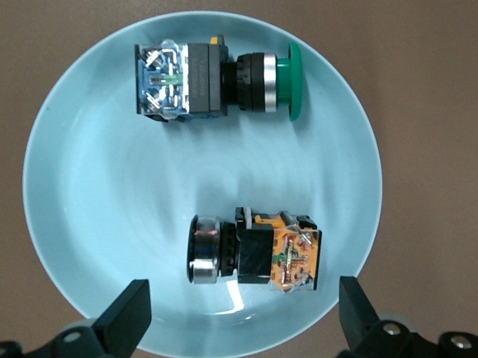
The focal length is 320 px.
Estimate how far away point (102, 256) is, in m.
0.183
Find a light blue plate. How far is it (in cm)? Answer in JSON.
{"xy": [118, 181], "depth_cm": 17.9}
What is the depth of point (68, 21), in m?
0.171
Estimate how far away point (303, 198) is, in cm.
18.6
